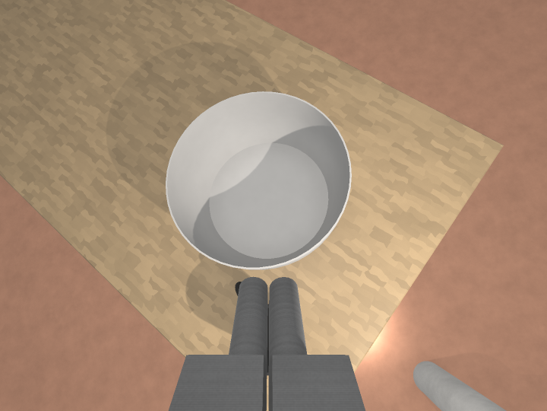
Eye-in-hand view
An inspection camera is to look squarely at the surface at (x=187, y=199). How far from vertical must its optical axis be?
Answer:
83 degrees
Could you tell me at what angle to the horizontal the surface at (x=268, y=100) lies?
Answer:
89 degrees
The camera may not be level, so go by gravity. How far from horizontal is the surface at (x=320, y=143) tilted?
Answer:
80 degrees
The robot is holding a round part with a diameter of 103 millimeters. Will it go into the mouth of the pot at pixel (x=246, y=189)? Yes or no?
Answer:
yes
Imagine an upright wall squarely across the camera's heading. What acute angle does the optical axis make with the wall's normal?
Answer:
74 degrees
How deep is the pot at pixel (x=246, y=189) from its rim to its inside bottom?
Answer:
101 millimeters
